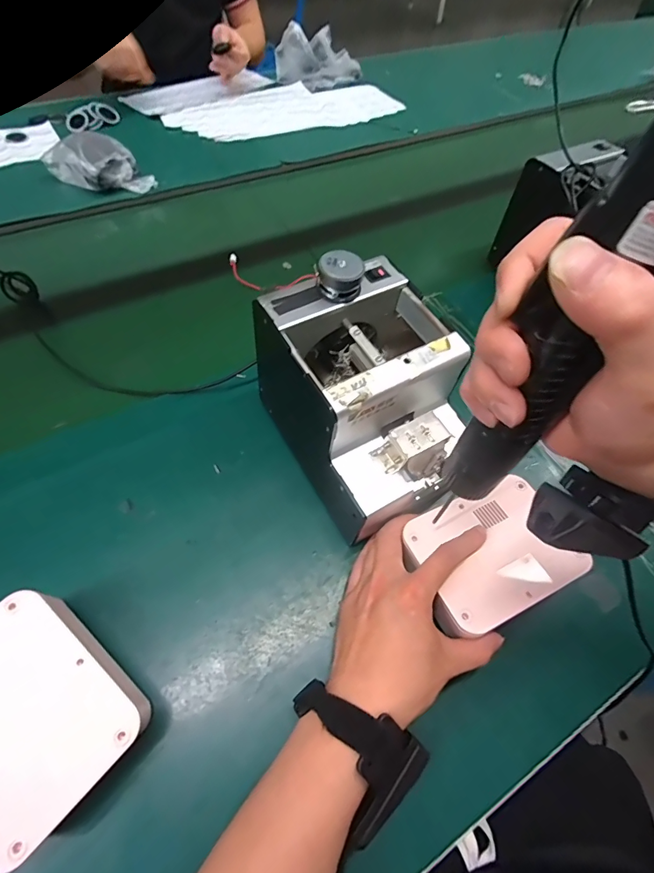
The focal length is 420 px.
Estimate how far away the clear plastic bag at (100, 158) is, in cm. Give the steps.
Opposite edges: (42, 156), (157, 184)
Real size ≈ 18.6 cm
Size in the image = √((157 - 42)² + (184 - 156)²) = 118 px
Depth = focal length · real size / size in the image = 420 · 18.6 / 118 = 66.2 cm
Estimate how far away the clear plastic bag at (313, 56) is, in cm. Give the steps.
Opposite edges: (275, 65), (360, 65)
Real size ≈ 19.1 cm
Size in the image = 360 - 275 = 85 px
Depth = focal length · real size / size in the image = 420 · 19.1 / 85 = 94.4 cm
